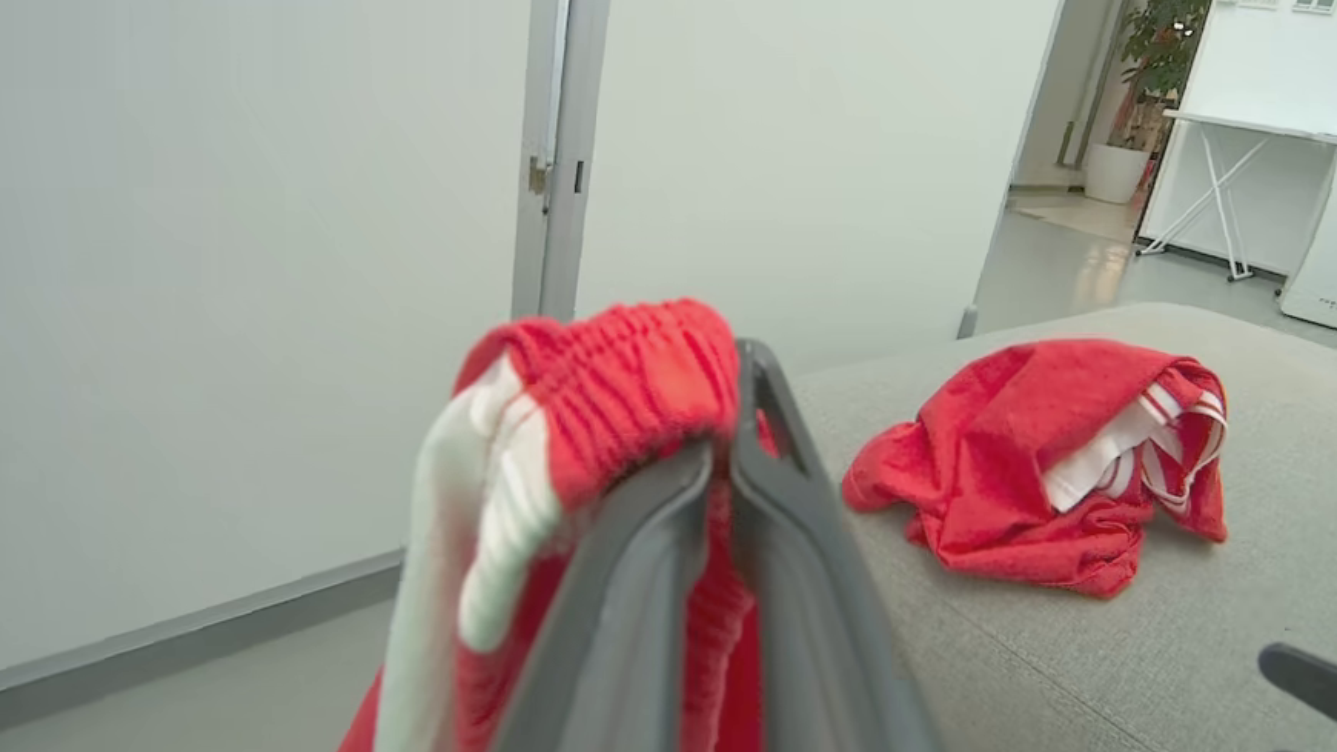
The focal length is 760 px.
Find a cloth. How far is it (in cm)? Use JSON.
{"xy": [1067, 434], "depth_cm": 47.0}
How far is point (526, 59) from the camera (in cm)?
71.2
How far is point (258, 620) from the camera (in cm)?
76.1
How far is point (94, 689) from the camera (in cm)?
65.8
